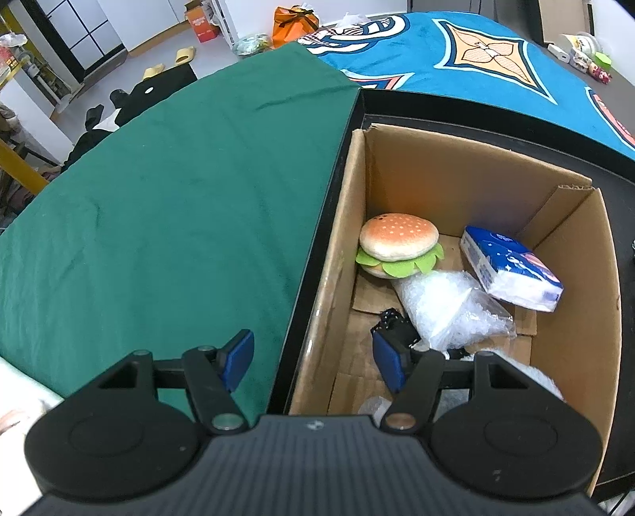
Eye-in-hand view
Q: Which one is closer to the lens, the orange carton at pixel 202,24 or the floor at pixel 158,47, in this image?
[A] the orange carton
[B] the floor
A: [A]
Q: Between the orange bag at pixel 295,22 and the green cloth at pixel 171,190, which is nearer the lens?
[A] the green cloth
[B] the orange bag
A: [A]
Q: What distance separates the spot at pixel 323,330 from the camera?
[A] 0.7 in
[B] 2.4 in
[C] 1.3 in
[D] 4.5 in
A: [D]
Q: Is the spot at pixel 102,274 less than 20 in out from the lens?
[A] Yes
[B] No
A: [A]
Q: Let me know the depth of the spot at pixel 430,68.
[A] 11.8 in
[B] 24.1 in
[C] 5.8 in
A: [A]
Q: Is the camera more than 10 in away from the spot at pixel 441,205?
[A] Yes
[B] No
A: [B]
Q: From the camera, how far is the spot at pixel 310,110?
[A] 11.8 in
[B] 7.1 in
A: [A]
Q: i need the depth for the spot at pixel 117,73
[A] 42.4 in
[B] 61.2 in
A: [B]
